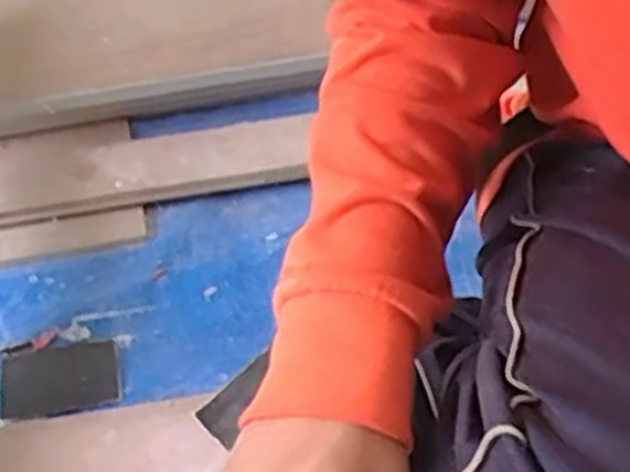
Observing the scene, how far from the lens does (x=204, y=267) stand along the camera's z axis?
2.643 feet

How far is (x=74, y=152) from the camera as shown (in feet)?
2.941

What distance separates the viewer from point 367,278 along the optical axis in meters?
0.325

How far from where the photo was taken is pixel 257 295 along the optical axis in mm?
774

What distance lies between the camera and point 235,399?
641mm

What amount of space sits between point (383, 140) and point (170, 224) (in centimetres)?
51.4

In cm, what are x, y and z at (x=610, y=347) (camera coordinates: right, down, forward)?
(8.8, 3.4, 26.3)

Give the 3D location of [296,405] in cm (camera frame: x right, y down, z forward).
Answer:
(-0.7, 6.0, 30.9)

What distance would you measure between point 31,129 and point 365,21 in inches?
24.57

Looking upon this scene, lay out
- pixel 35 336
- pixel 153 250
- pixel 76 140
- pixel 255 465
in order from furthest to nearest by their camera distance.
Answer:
pixel 76 140 > pixel 153 250 > pixel 35 336 > pixel 255 465

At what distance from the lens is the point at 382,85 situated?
376mm

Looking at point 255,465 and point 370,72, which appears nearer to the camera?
point 255,465

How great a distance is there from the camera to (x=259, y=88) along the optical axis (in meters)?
0.979

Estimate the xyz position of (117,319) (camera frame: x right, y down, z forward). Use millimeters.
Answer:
(-174, 74, 760)

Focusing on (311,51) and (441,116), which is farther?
(311,51)

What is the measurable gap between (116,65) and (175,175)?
6.80 inches

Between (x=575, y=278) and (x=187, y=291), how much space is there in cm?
52.2

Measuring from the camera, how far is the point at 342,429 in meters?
0.299

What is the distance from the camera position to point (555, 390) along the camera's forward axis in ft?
0.866

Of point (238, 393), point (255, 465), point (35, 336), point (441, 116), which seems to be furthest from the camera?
point (35, 336)

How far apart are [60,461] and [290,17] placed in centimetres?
56.1

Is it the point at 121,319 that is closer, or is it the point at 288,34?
the point at 121,319
